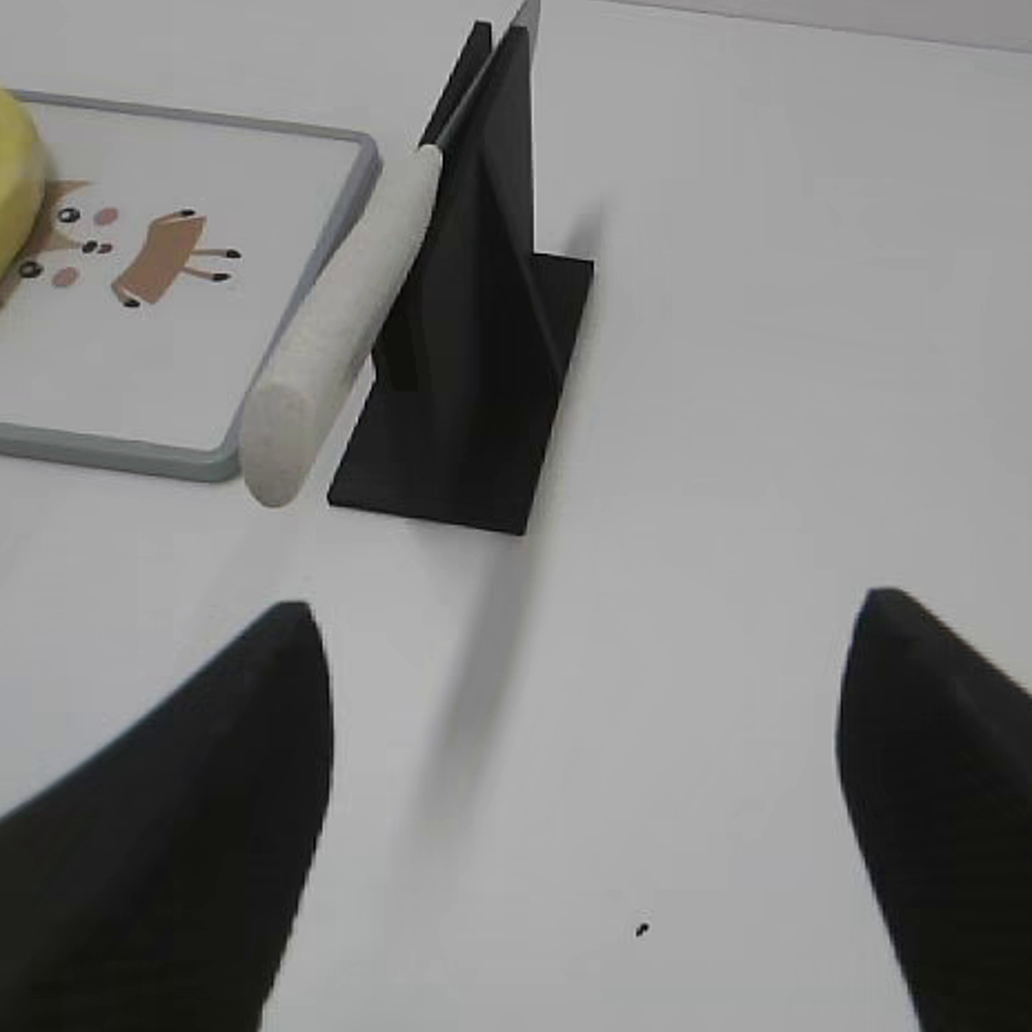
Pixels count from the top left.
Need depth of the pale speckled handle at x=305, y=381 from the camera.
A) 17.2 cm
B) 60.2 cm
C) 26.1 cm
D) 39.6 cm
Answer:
C) 26.1 cm
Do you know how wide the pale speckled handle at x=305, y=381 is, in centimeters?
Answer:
2.0 cm.
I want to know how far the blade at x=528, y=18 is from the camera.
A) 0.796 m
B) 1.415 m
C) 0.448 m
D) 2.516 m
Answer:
C) 0.448 m
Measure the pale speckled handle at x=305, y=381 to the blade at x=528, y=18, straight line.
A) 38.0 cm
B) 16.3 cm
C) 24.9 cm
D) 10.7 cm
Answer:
C) 24.9 cm
